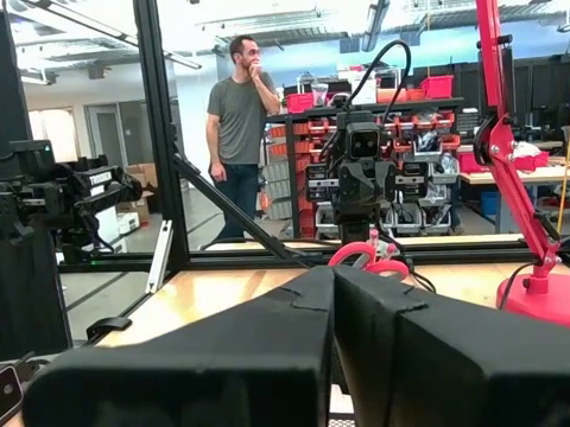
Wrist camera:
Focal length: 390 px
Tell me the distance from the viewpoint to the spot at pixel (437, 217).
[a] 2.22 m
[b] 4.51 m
[a] 2.22 m
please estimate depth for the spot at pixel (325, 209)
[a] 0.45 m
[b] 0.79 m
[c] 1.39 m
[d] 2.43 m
[d] 2.43 m
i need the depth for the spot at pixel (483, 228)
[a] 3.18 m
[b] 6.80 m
[a] 3.18 m
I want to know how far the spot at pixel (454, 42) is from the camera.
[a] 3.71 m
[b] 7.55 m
[a] 3.71 m
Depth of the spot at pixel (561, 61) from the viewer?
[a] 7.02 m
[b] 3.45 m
[b] 3.45 m
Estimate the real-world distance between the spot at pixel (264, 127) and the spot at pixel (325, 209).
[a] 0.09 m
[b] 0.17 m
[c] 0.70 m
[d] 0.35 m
[c] 0.70 m
